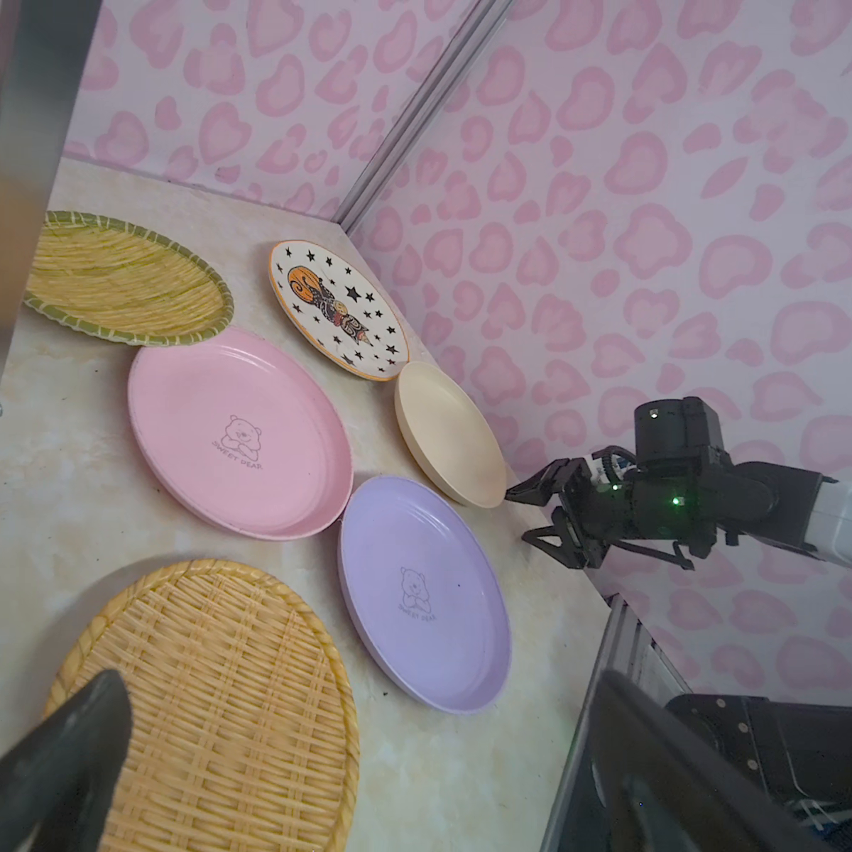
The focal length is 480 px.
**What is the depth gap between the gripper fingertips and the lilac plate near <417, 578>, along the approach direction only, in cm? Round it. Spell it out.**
Twenty-eight centimetres.

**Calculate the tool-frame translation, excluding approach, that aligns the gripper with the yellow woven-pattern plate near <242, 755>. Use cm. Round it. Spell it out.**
Left six centimetres / down eighteen centimetres.

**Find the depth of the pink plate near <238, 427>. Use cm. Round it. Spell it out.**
Forty-one centimetres.

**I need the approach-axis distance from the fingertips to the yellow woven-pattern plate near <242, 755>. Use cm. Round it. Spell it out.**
Ten centimetres.

